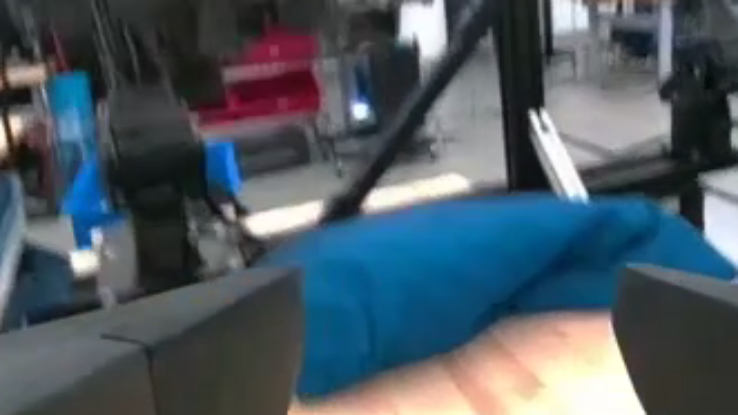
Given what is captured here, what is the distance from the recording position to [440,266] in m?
0.488

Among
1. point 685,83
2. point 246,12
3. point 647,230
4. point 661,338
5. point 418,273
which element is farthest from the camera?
point 685,83

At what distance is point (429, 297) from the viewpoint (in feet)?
1.566

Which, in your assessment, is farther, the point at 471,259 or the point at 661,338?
the point at 471,259

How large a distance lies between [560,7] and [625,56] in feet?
1.722

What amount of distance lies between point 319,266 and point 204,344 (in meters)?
0.423

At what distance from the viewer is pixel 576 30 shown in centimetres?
461.6

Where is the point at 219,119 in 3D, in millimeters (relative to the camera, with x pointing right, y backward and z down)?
(-784, -3829, -467)

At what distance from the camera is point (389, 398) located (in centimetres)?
46.1

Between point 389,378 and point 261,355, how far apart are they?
1.332 ft

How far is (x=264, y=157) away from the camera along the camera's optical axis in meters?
3.718

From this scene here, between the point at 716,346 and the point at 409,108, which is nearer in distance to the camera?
the point at 716,346

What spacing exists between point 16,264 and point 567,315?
0.376m

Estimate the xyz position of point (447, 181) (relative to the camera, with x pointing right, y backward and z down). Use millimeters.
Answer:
(93, -848, -31)

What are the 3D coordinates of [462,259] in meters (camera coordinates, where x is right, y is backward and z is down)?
(0.065, -0.495, 0.036)

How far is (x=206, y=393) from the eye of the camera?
0.074m

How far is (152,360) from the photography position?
0.065 metres

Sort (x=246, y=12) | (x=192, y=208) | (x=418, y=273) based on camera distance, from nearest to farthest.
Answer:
1. (x=246, y=12)
2. (x=418, y=273)
3. (x=192, y=208)

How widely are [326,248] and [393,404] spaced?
4.80 inches

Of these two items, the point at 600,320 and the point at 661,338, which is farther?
the point at 600,320

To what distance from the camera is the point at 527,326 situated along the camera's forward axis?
20.58 inches

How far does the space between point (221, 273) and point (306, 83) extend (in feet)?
11.141

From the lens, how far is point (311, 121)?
3785 millimetres
